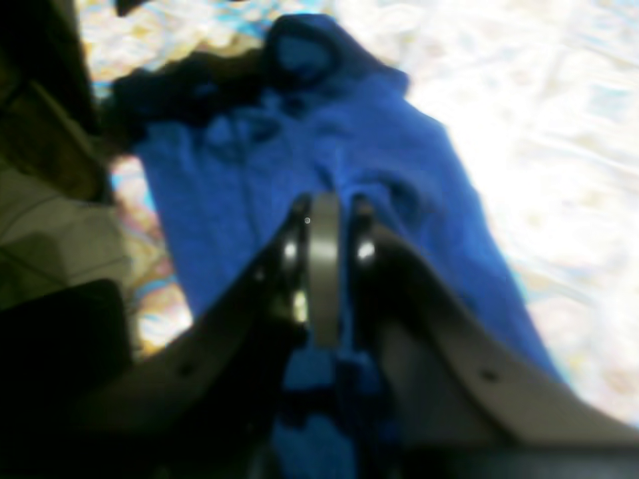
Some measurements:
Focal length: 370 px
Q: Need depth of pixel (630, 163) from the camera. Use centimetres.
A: Looks like 22.4 centimetres.
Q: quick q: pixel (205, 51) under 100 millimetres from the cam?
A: no
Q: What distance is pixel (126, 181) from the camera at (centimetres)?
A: Maybe 26.2 centimetres.
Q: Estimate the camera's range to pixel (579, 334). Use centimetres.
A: Around 19.9 centimetres.
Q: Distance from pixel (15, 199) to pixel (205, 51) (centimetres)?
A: Around 122.3 centimetres.
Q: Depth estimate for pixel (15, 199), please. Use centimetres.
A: Approximately 115.8 centimetres.
